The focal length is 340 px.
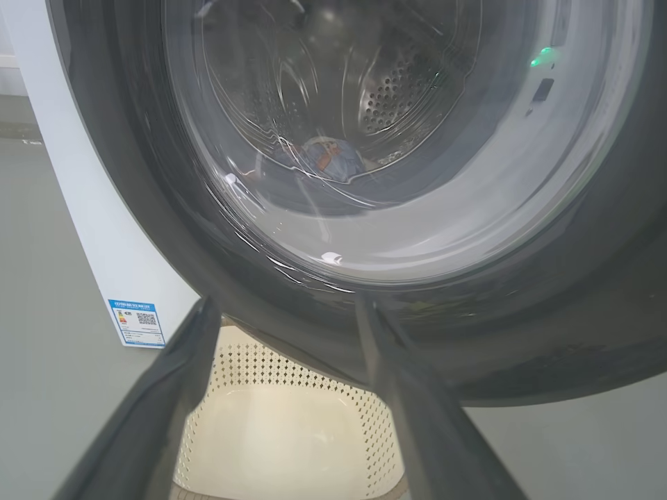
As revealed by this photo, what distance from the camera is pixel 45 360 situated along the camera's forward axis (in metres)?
0.48

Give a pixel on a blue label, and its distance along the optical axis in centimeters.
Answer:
[135, 323], 46.9 centimeters

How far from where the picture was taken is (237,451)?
453mm

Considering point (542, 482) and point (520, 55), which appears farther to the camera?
point (542, 482)

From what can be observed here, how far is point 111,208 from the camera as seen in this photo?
34.4 centimetres

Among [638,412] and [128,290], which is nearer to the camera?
[128,290]

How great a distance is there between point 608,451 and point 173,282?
0.69 metres

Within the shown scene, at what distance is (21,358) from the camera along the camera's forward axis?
0.47m

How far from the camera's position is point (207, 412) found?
474 mm

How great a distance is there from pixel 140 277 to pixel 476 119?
1.394ft

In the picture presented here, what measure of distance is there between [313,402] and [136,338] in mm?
287

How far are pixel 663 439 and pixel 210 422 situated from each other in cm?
71.4

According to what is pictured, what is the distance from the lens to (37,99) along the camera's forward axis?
10.56 inches

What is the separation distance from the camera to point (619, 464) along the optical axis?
1.724 ft

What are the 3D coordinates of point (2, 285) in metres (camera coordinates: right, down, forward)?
(-0.610, 0.067, 0.556)

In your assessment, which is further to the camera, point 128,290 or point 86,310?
point 86,310

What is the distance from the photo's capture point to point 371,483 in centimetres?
43.7

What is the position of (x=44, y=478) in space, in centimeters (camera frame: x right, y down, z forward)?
(-35.1, 28.2, 37.1)
